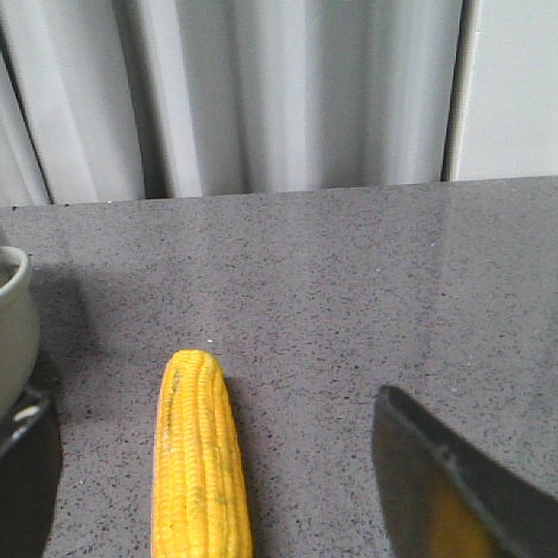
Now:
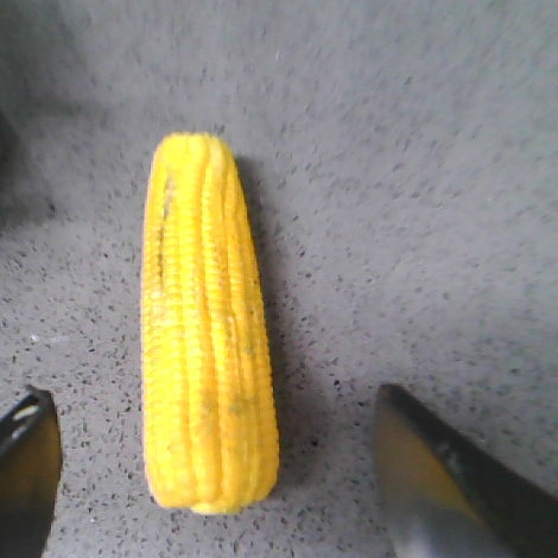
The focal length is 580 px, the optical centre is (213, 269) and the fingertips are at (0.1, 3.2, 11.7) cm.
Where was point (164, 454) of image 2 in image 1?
[167, 532]
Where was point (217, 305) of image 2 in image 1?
[207, 439]
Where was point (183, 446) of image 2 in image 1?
[181, 523]
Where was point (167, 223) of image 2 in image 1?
[175, 395]
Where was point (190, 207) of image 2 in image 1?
[190, 385]
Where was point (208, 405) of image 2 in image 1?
[200, 496]
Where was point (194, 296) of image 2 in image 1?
[191, 433]
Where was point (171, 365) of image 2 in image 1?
[174, 475]
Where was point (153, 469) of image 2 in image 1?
[158, 548]
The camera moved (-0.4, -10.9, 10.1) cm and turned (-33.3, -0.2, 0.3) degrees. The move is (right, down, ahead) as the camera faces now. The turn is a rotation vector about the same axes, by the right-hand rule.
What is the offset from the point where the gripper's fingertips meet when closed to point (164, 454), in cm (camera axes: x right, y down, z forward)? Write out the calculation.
Same point in image 1: (167, 532)
Lens distortion: small
Without the rotation = (167, 532) rotated by (33.3, 0.2, -0.3) degrees = (173, 178)
Shift in y = 178 - 454 = -276 px
Pixels from centre = 178 - 269 = -91 px
Depth = (focal length × move down - pixels from centre × move ahead) / shift = (580 × (-10.9) - (-91) × 10.1) / (-276) = (-6322 - (-919.1)) / (-276) = -5402.9 / (-276) = 19.6 cm
Right of the camera = (x - centre x) × depth / focal length = (164 - 213) × 19.6 / 580 = -1.7 cm
Down from the camera = (y - centre y) × depth / focal length = (454 - 269) × 19.6 / 580 = 6.3 cm
Offset = (right, down, depth) - fingertips = (-1.7, 6.3, 19.6) - (0.1, 3.2, 11.7) = (-1.8, 3.1, 7.9) cm
If I closed now, would that point be between the fingertips? no
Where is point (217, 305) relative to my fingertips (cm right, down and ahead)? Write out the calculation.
Same point in image 1: (207, 439)
Lens distortion: small
Without the rotation = (207, 439) rotated by (33.3, 0.2, -0.3) degrees = (209, 92)
Shift in y = 92 - 305 = -213 px
Pixels from centre = 92 - 269 = -177 px
Depth = (focal length × move down - pixels from centre × move ahead) / shift = (580 × (-10.9) - (-177) × 10.1) / (-213) = (-6322 - (-1787.7)) / (-213) = -4534.3 / (-213) = 21.3 cm
Right of the camera = (x - centre x) × depth / focal length = (217 - 213) × 21.3 / 580 = 0.1 cm
Down from the camera = (y - centre y) × depth / focal length = (305 - 269) × 21.3 / 580 = 1.3 cm
Offset = (right, down, depth) - fingertips = (0.1, 1.3, 21.3) - (0.1, 3.2, 11.7) = (0.0, -1.9, 9.6) cm
If I closed now, would that point be between the fingertips? no
